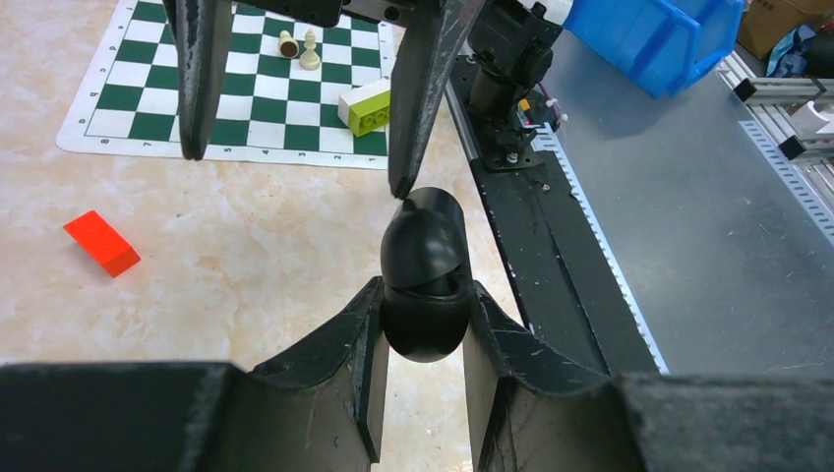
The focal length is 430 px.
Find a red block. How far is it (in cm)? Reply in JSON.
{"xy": [88, 228], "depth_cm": 33.9}
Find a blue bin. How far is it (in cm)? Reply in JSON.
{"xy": [664, 38], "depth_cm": 57.7}
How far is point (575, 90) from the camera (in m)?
0.611
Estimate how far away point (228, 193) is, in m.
0.412
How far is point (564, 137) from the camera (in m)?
0.553
